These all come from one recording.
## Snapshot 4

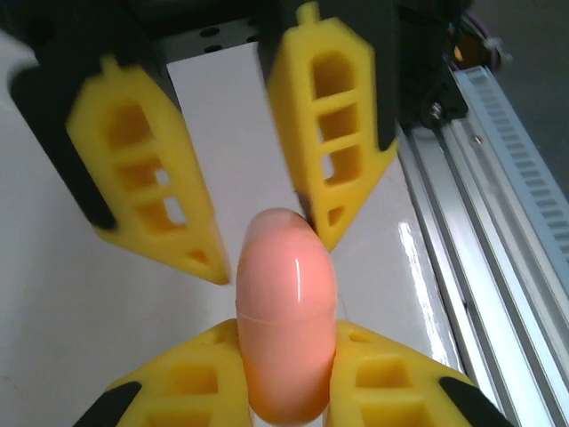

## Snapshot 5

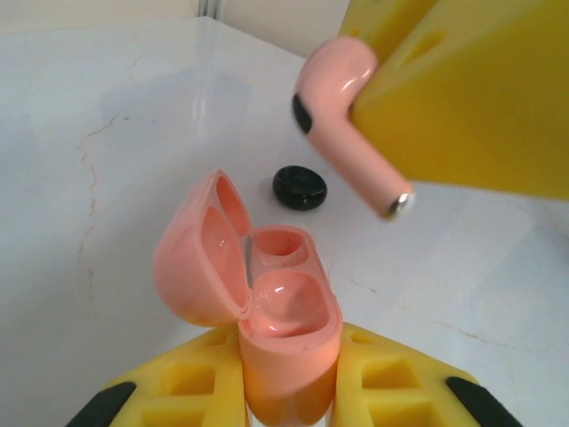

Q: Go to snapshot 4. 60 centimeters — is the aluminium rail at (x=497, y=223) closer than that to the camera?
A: Yes
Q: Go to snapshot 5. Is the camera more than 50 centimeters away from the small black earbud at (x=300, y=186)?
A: No
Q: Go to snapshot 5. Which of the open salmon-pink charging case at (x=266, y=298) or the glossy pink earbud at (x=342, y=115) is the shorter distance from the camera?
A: The glossy pink earbud
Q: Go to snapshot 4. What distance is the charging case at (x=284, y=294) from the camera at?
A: 6.4 centimeters
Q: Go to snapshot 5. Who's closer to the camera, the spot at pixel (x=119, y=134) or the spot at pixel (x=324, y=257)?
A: The spot at pixel (x=324, y=257)
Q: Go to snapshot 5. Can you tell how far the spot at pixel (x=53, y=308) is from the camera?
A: 18.8 centimeters
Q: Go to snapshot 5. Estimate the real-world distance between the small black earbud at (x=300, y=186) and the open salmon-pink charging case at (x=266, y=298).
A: 23.1 centimeters
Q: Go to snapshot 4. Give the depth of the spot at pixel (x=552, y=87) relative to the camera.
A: 38.4 centimeters
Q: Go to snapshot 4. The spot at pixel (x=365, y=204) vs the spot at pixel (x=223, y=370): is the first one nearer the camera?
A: No
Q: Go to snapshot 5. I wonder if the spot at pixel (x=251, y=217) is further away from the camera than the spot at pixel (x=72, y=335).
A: Yes
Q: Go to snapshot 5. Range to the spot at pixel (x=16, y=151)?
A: 27.2 centimeters
